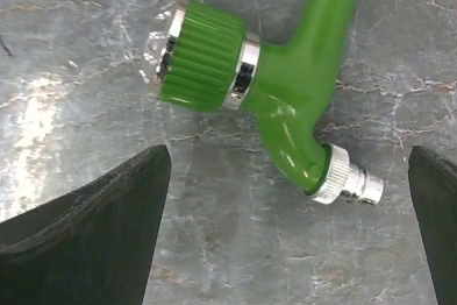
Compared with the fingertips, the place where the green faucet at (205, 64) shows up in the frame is higher.
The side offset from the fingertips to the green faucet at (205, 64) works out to 2.7 cm to the left.
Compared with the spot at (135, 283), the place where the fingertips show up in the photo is higher.
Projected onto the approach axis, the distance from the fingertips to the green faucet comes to 2.3 cm.
